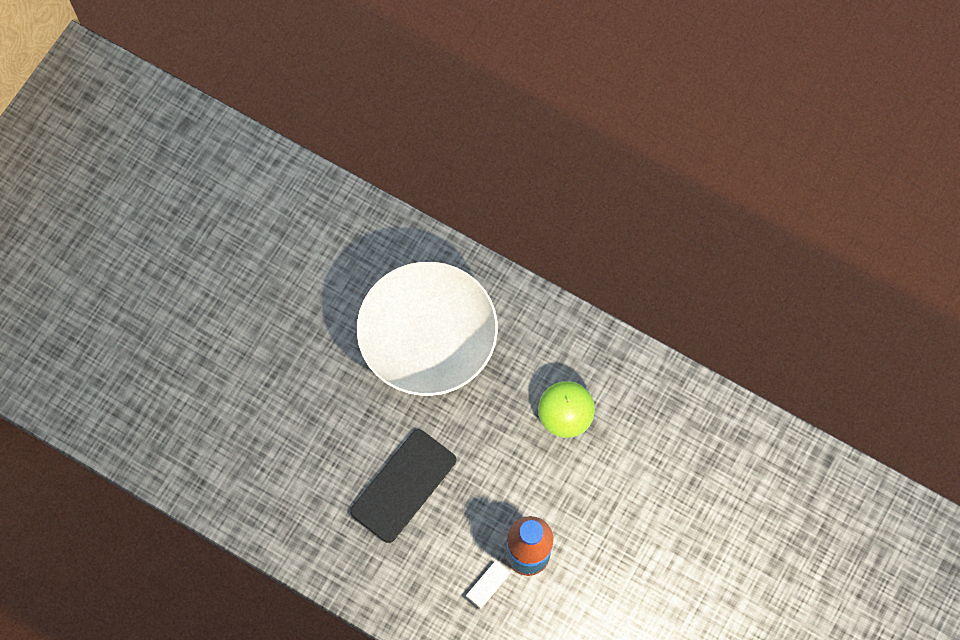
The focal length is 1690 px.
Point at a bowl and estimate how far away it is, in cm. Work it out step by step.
Position in the image: (427, 328)
Edges: (357, 329), (496, 329)
Size in the image = 496 - 357 = 139 px
Actual size ≈ 19.5 cm
Distance = focal length · actual size / size in the image = 1690 · 19.5 / 139 = 237.1 cm
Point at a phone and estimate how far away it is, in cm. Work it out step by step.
Position in the image: (403, 486)
Edges: (368, 529), (438, 442)
Size in the image = √((438 - 368)² + (529 - 442)²) = 112 px
Actual size ≈ 15.5 cm
Distance = focal length · actual size / size in the image = 1690 · 15.5 / 112 = 233.9 cm
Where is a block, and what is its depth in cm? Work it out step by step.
Position in the image: (488, 584)
Edges: (472, 602), (502, 567)
Size in the image = √((502 - 472)² + (602 - 567)²) = 46 px
Actual size ≈ 6.2 cm
Distance = focal length · actual size / size in the image = 1690 · 6.2 / 46 = 227.8 cm
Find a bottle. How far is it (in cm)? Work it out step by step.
Position in the image: (529, 545)
Edges: (507, 544), (551, 547)
Size in the image = √((551 - 507)² + (547 - 544)²) = 44 px
Actual size ≈ 5.7 cm
Distance = focal length · actual size / size in the image = 1690 · 5.7 / 44 = 218.9 cm
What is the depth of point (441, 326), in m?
2.413
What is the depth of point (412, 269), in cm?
238.7
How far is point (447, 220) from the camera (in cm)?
322.8
